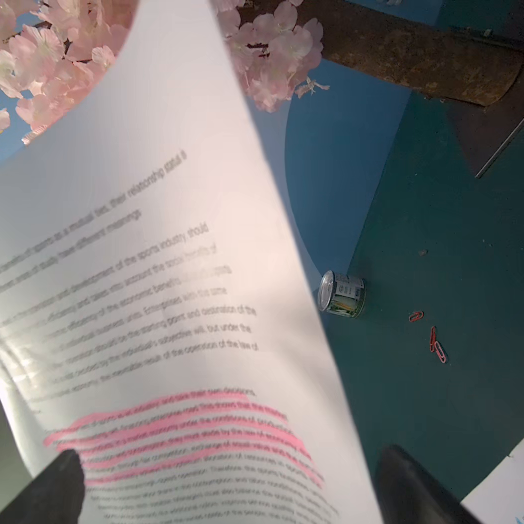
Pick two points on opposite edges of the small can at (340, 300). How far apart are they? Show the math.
Physical span: about 6.9 cm
Endpoints: (337, 314), (346, 275)
Apparent span = sqrt((346 - 337)^2 + (314 - 275)^2) = 40 px
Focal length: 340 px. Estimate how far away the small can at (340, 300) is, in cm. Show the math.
Distance from the camera = focal length * physical span / apparent span = 340 * 6.9 / 40 = 58.6 cm
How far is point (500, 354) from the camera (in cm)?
30.3
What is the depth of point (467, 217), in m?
0.385
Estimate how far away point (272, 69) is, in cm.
35.1
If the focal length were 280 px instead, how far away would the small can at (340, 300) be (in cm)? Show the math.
Distance from the camera = focal length * physical span / apparent span = 280 * 6.9 / 40 = 48.3 cm
